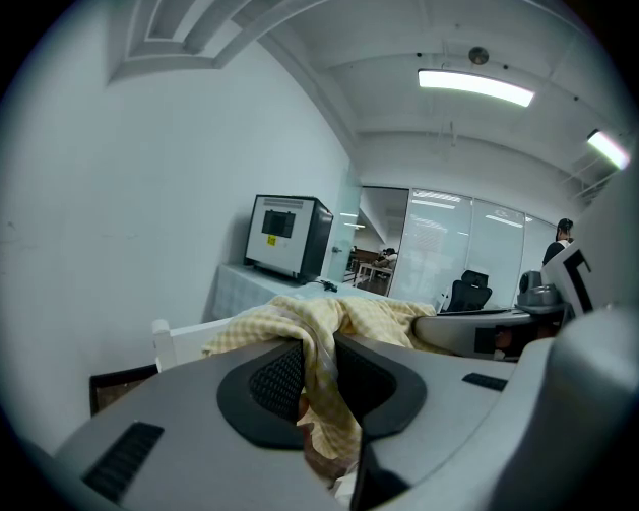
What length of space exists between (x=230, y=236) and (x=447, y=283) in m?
2.937

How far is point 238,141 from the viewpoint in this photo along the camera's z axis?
799 mm

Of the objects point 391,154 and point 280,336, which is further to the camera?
point 391,154

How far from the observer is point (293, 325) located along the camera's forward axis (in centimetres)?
9.4

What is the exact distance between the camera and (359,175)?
8.867 ft

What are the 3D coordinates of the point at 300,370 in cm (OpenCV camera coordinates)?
(-1.3, 7.7, 8.8)

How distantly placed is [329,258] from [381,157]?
85.20 inches

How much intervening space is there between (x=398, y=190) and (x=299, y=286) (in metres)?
2.839

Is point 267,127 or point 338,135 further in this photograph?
point 338,135

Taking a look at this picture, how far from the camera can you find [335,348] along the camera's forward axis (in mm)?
90

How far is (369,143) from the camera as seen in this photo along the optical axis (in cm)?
259.3

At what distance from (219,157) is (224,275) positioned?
732mm

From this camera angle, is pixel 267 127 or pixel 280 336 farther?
pixel 267 127

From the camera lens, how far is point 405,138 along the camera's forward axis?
89.01 inches

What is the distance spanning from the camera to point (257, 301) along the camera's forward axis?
712 millimetres

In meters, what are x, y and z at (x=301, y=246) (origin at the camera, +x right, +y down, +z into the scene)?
(-0.096, -0.048, 0.795)

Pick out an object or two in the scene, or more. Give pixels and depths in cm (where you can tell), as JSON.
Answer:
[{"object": "garment", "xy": [375, 319]}, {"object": "cloth", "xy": [317, 362], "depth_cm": 8.8}]

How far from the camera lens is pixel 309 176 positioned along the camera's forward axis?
1.502 metres
